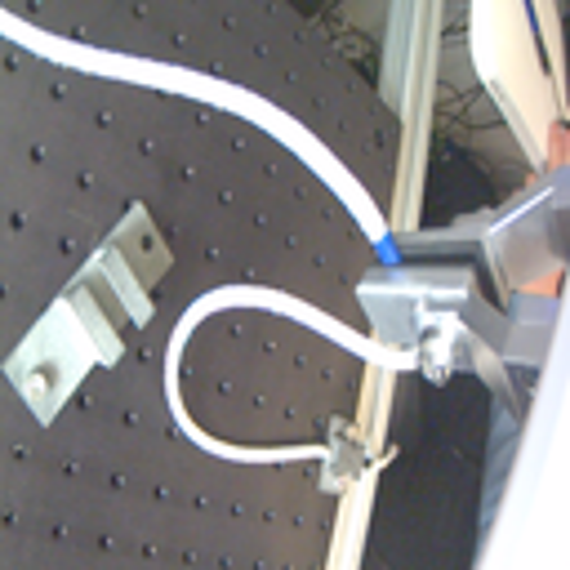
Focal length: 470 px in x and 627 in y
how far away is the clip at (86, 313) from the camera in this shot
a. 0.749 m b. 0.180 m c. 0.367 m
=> b
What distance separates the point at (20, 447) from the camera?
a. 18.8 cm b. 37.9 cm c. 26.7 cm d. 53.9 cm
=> a
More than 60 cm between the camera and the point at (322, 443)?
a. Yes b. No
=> b
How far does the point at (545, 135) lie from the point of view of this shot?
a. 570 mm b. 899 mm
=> a
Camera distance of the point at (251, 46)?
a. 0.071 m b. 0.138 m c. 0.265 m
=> c
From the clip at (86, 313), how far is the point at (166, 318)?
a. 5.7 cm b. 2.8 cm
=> a
